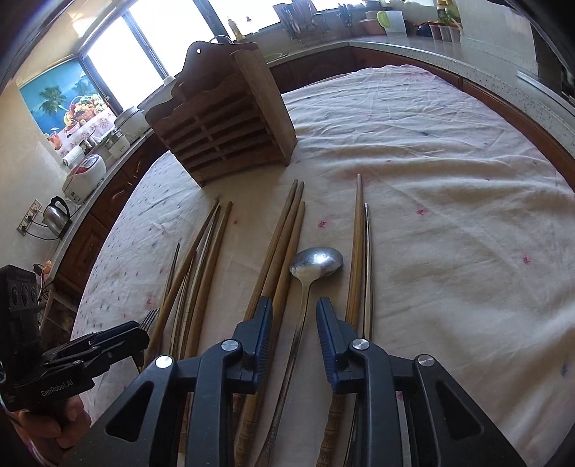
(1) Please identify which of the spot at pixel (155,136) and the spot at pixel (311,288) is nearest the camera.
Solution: the spot at pixel (311,288)
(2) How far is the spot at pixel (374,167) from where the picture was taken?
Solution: 7.1 inches
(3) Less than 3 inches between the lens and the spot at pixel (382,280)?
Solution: nope
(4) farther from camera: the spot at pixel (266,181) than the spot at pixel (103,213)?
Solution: nope
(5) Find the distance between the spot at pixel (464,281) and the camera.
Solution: 3.9 inches
